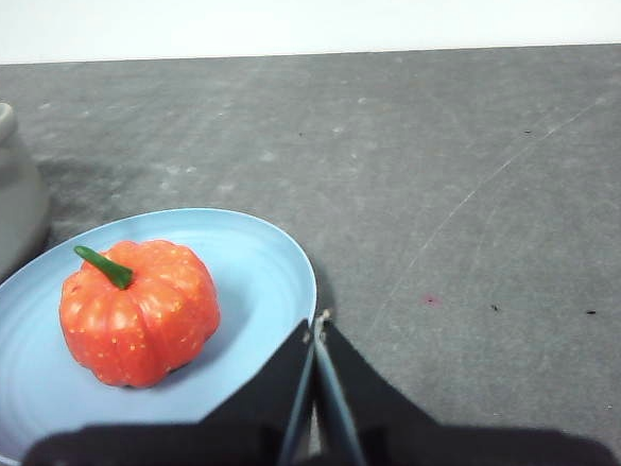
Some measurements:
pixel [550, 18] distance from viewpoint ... 66.1 centimeters.
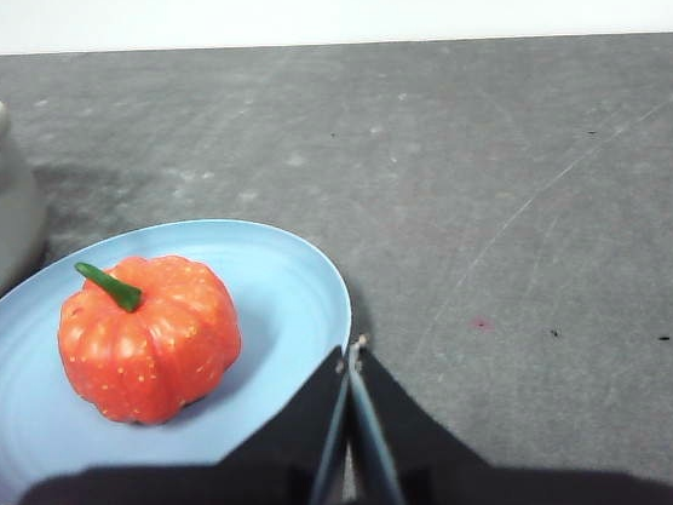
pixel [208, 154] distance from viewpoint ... 50.1 centimeters.
